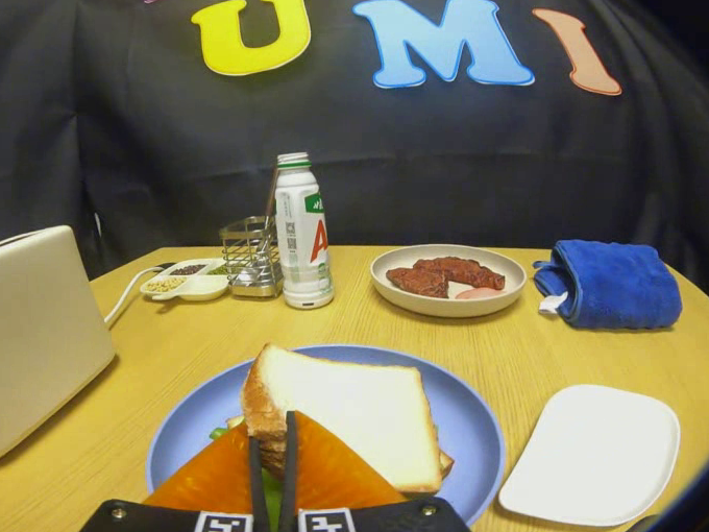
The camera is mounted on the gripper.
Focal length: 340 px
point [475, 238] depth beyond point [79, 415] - 20.8 inches
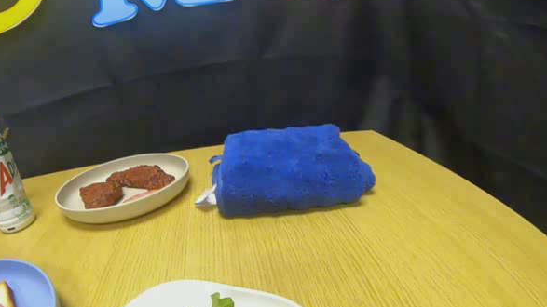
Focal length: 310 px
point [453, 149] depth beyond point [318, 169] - 15.2 inches
